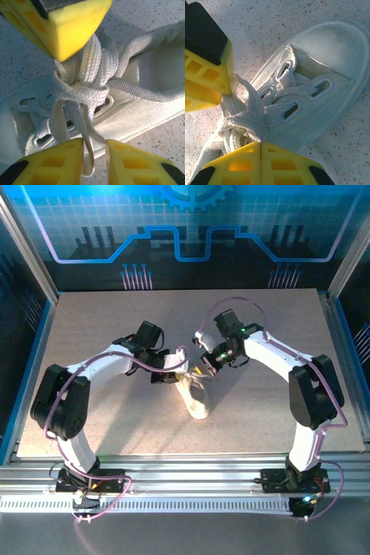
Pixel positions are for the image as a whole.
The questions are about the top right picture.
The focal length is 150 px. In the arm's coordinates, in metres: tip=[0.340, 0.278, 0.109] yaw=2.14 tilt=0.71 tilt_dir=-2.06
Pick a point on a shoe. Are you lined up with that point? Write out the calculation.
Shoe: at (335, 73)
Spot straight below the gripper: (275, 142)
Error right in the image ≈ 0.048 m
Error up in the image ≈ 0.055 m
Image right, in the arm's axes = (cos(yaw), sin(yaw)) = (cos(2.14), sin(2.14)) = (-0.539, 0.842)
Image up, in the arm's axes = (-sin(yaw), cos(yaw)) = (-0.842, -0.539)
Move = error right × image right + error up × image up = 0.048 × (-0.539, 0.842) + 0.055 × (-0.842, -0.539) = (-0.072, 0.011) m
Target = tip + move = (0.340, 0.278) + (-0.072, 0.011) = (0.268, 0.289) m
Distance to move = √((-0.072)² + 0.011²) = 0.073 m
Lined up (within 0.02 m)? 0.073 ≥ 0.02, so no
